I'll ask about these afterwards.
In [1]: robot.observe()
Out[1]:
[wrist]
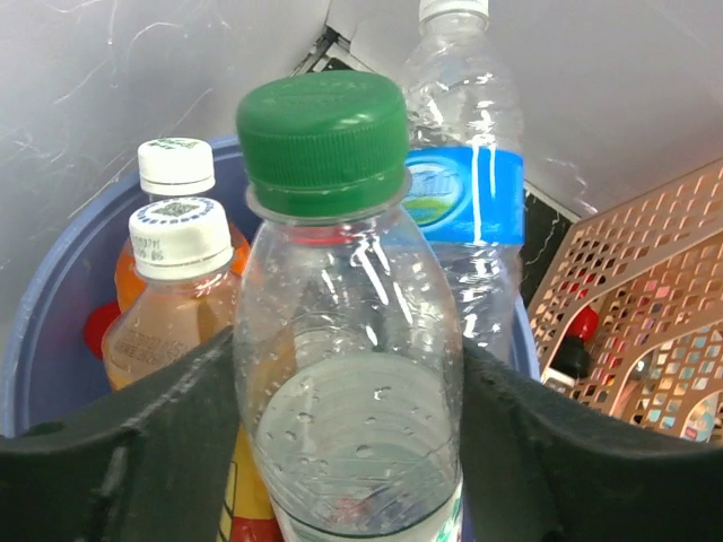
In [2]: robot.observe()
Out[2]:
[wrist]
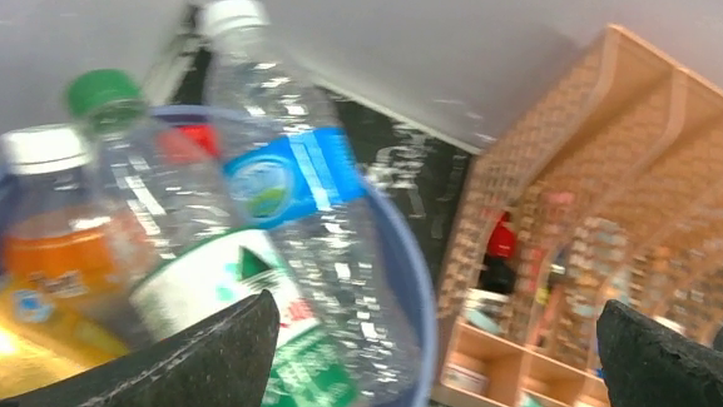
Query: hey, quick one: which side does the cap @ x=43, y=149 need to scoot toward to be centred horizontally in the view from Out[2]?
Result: Right.
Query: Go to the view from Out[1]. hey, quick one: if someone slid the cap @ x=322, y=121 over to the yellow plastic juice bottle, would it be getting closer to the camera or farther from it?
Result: Farther.
